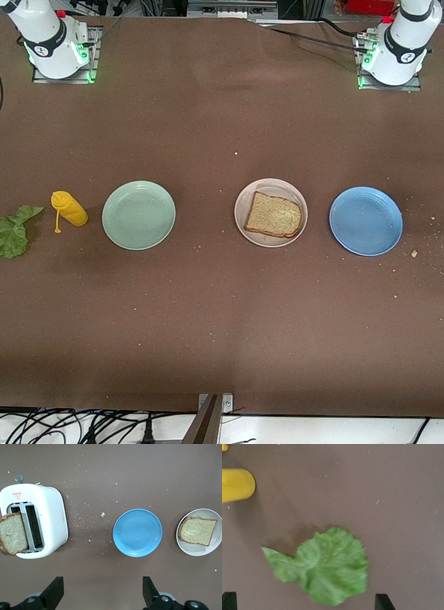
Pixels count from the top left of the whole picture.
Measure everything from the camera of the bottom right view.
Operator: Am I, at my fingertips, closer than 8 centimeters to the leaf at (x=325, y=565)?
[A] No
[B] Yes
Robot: A
